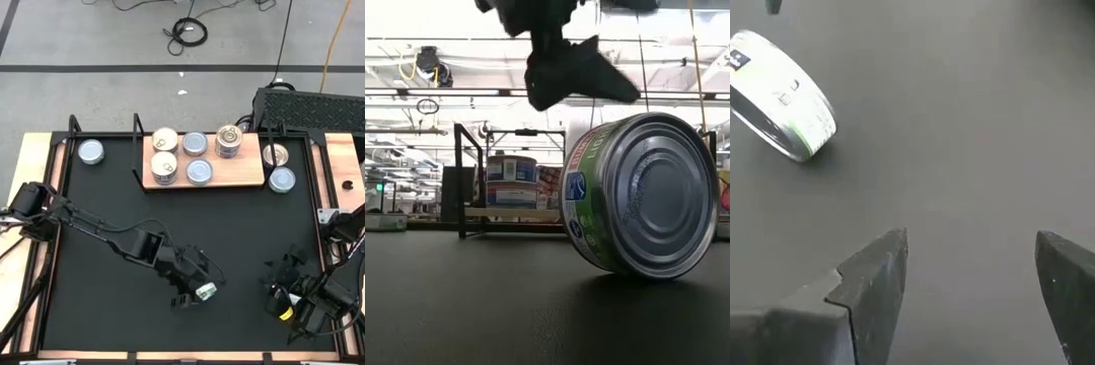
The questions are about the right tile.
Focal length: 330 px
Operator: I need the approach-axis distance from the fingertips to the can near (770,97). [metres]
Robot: 0.088 m or so.
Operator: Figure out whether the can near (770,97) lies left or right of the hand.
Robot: From what I can see, left.
